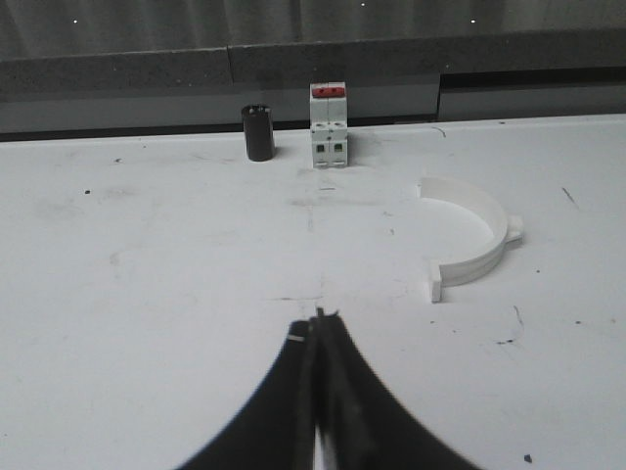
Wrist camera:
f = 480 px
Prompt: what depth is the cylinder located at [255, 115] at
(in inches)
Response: 18.8 inches

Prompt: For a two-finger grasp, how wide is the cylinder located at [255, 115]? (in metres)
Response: 0.028 metres

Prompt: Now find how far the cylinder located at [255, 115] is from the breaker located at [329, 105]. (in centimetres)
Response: 7.4 centimetres

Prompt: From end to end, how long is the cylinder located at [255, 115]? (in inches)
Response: 2.2 inches

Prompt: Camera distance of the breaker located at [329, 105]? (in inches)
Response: 18.1 inches

